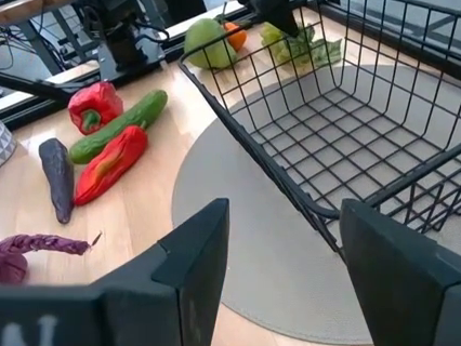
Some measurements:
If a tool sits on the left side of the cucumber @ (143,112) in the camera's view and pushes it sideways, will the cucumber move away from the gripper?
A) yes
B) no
B)
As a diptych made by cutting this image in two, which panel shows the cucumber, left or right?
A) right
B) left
B)
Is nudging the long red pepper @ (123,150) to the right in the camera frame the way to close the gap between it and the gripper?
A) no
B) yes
B)
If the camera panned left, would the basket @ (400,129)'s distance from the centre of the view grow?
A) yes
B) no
A)
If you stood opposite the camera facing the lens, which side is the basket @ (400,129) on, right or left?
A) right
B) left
B)
